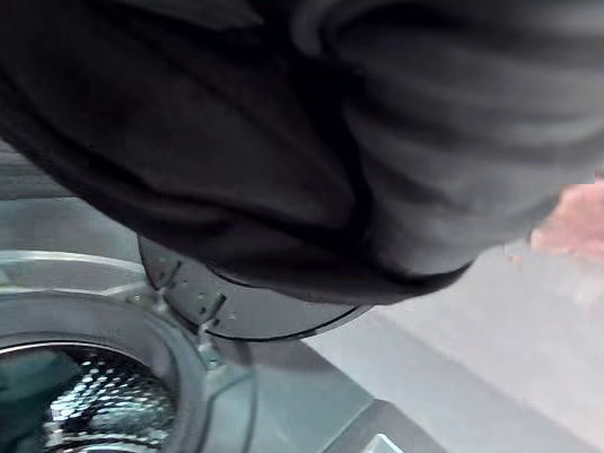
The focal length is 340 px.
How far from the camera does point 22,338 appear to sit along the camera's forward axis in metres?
0.43

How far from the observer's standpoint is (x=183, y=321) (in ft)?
1.31

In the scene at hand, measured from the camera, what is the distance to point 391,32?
53 millimetres

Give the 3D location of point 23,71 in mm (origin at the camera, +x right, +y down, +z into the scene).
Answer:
(-55, -30, 70)

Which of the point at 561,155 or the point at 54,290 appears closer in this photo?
the point at 561,155

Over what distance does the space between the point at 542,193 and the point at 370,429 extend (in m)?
0.32

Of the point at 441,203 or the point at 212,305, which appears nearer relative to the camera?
the point at 441,203

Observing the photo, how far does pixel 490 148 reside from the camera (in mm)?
70

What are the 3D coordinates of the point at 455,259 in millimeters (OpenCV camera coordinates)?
(38, 8, 82)

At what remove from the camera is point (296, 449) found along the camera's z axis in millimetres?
303

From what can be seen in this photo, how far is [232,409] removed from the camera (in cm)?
33.8

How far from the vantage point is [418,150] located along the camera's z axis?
0.06 metres

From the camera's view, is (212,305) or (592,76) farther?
(212,305)

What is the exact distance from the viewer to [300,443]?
308 mm

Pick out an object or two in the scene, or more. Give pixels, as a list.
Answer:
- dark cloth [227, 137]

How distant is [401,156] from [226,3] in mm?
44

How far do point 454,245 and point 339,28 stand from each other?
0.05 metres

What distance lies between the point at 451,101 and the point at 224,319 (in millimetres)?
370
